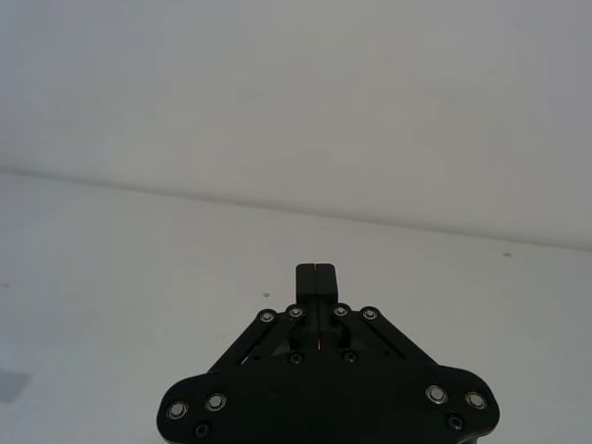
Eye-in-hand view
The z-distance from the camera to the point at column 98, row 95 is 49 cm.
The z-distance from the camera to the point at column 297, row 129 is 46 cm.
The z-distance from the camera to the point at column 500, row 381 is 29 cm.
The z-distance from the camera to the point at column 555, row 354 is 32 cm.
The z-distance from the camera to the point at column 85, row 170 is 56 cm.
